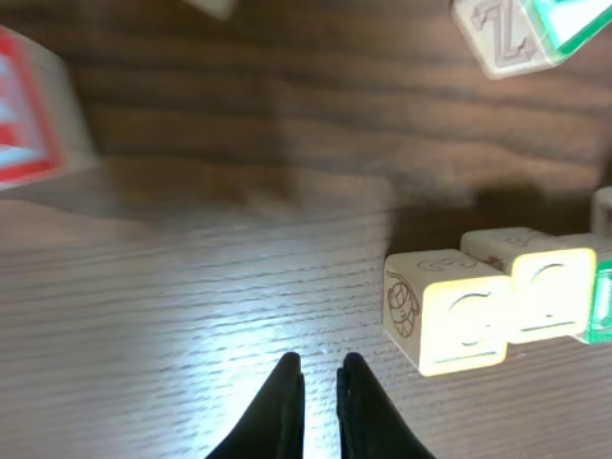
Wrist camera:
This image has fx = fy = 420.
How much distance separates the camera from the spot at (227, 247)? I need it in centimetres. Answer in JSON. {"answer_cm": 13}
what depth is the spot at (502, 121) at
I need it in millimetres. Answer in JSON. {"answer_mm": 145}
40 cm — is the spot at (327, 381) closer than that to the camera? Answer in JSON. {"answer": true}
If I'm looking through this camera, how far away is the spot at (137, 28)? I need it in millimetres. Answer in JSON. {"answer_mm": 115}
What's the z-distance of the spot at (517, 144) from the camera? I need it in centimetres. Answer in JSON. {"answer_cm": 15}
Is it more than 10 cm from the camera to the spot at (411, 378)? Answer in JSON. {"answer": true}
